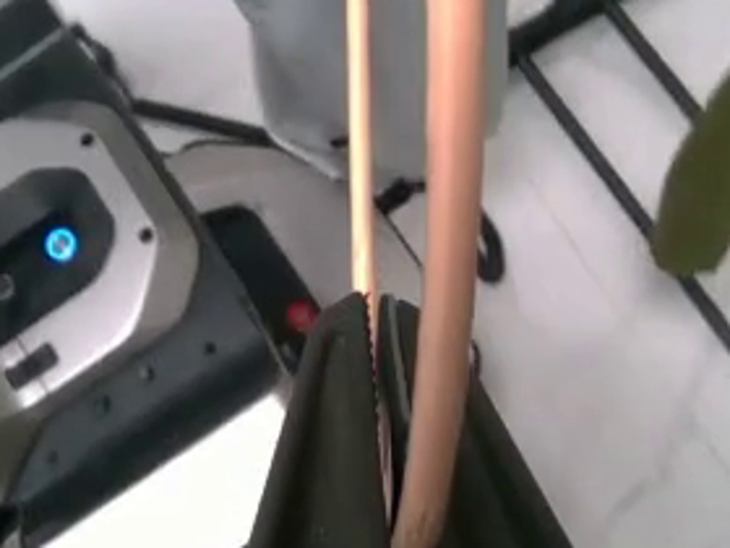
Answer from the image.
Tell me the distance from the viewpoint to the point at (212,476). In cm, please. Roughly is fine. Somewhere near 36 centimetres.
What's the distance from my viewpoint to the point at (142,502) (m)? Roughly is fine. It's roughly 0.36 metres from the lens.
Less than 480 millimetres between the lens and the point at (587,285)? nope
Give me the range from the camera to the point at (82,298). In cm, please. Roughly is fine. It's 40 centimetres away.
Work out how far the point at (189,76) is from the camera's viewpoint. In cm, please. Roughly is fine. 117 centimetres from the camera.
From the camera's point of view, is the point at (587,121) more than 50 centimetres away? yep
